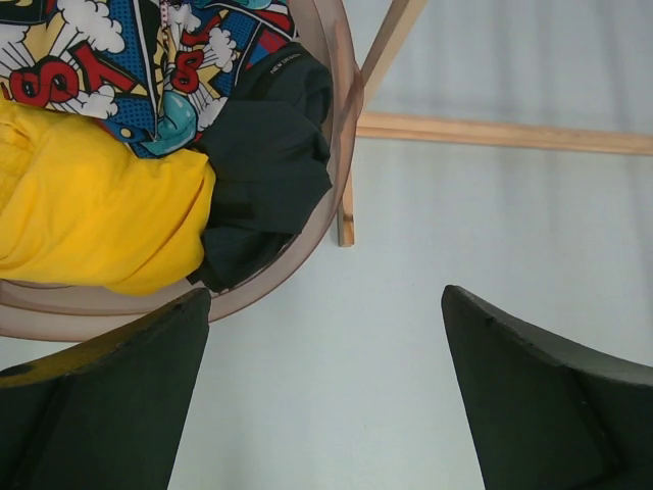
Question: Which direction of camera yaw, left or right, would take the rack seen at column 490, row 133 farther from the middle of the image?
Answer: left

Question: Sorting the image centre and the shorts seen at column 153, row 61 by x ascending, which comes first, the centre or the object?
Answer: the object

Question: Splitting the photo down the middle, which half would be safe to throw away if the part of the yellow garment seen at column 92, row 214 is needed, right or left?
Answer: right

